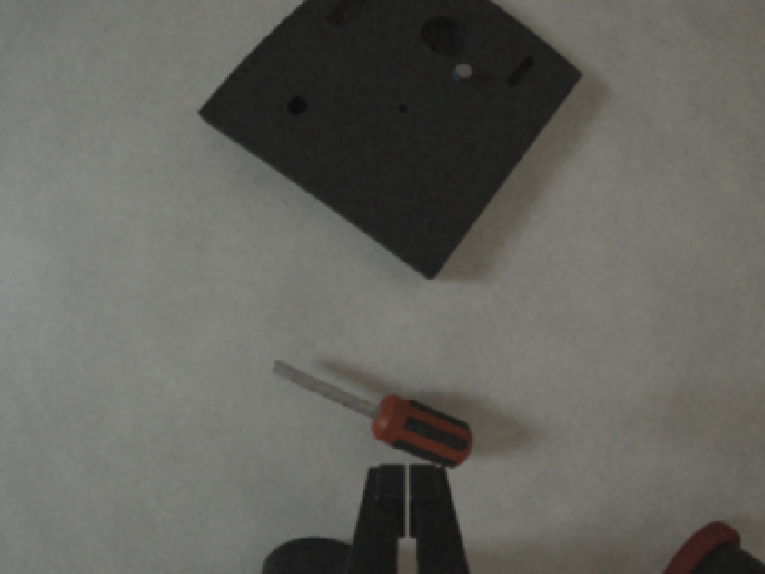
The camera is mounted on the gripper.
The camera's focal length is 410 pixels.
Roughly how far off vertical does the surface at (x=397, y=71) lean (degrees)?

90°

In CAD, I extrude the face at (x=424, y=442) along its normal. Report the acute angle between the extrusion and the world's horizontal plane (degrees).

83°

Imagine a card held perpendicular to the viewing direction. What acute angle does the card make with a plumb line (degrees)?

85°

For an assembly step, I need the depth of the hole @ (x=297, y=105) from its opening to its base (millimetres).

12 millimeters

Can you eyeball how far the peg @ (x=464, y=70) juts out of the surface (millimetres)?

7 millimeters

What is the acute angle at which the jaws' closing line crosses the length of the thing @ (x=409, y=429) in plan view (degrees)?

27°

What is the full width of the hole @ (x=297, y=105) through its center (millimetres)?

9 millimeters

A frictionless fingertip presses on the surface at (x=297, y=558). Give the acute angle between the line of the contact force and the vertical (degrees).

90°

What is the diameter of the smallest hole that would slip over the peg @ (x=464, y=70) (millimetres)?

8 millimeters

